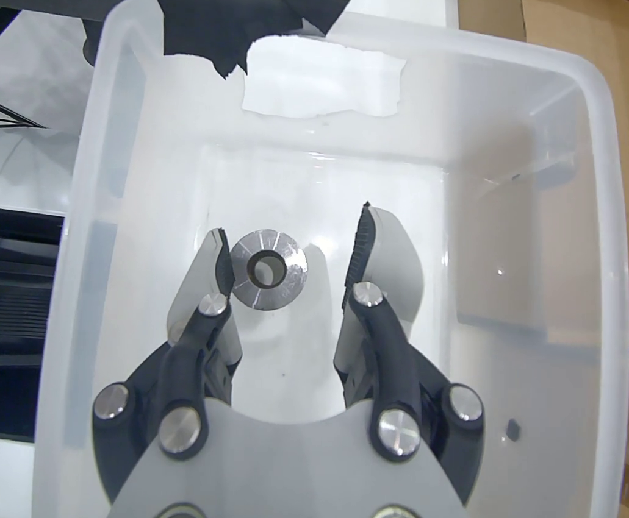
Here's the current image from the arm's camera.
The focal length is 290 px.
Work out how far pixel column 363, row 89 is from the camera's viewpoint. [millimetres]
200 mm

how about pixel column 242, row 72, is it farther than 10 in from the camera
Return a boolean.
false

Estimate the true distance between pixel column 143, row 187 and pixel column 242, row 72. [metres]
0.104 m

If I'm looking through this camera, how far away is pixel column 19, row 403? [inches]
16.2 in

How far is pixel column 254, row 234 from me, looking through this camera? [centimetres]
13.6 cm

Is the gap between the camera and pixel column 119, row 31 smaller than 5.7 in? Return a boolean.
true

